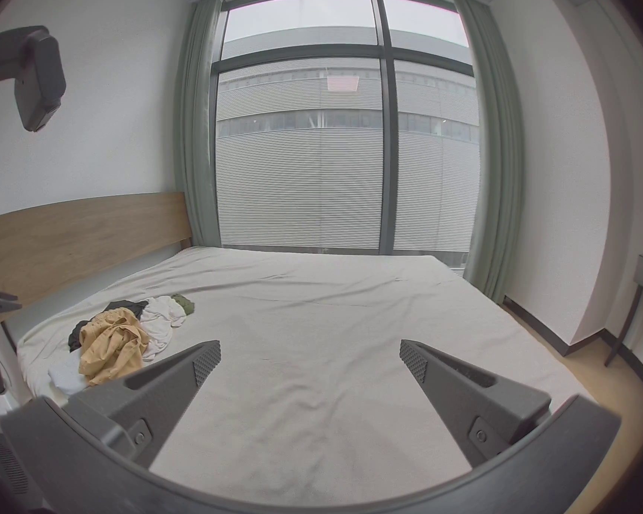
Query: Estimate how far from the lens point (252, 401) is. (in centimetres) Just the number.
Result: 35.7
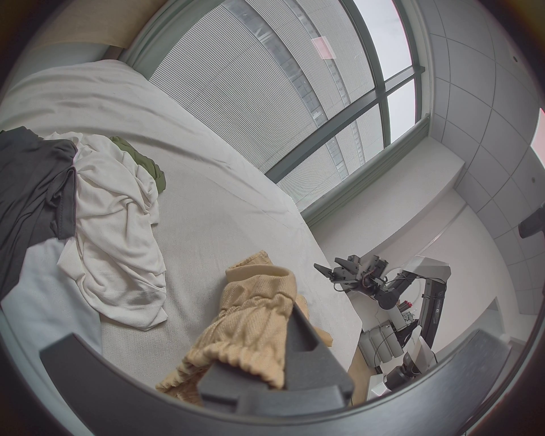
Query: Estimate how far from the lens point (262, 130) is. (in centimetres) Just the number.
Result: 116.0
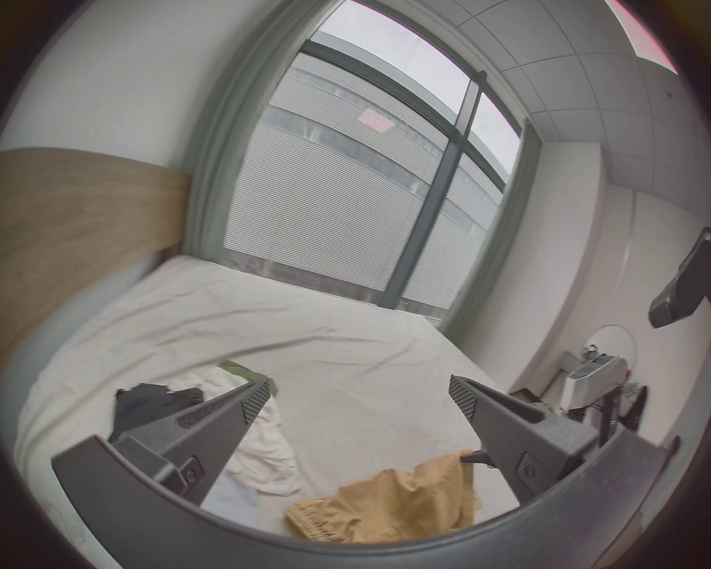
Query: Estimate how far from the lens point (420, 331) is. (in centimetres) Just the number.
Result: 135.2
